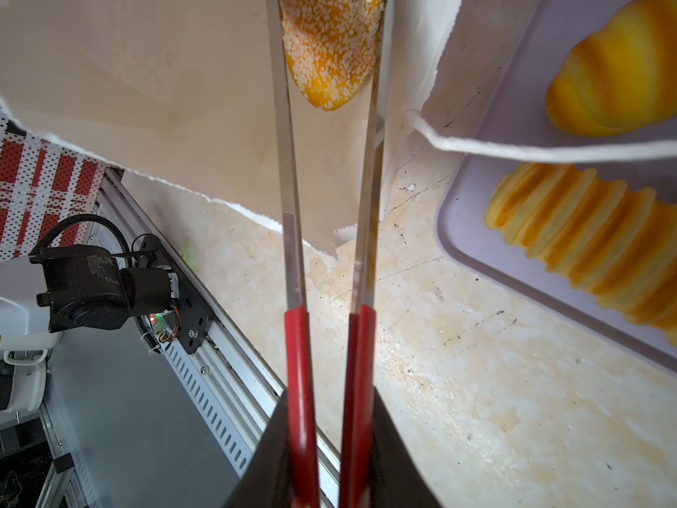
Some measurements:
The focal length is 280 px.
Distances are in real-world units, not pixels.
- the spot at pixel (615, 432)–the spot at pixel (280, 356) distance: 284 millimeters
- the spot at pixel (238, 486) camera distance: 60 millimeters
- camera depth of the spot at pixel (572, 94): 185 millimeters
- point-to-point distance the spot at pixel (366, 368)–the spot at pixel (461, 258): 190 millimeters
